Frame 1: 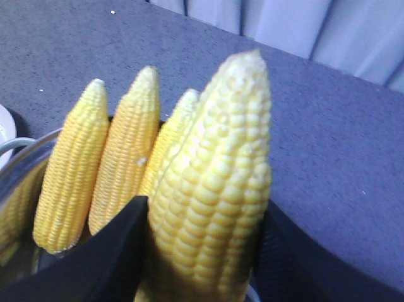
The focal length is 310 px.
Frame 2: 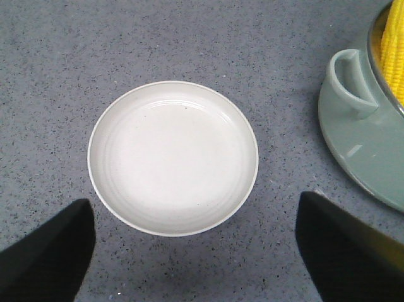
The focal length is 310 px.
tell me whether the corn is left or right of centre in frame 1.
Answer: left
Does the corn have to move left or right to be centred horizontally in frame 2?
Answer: left
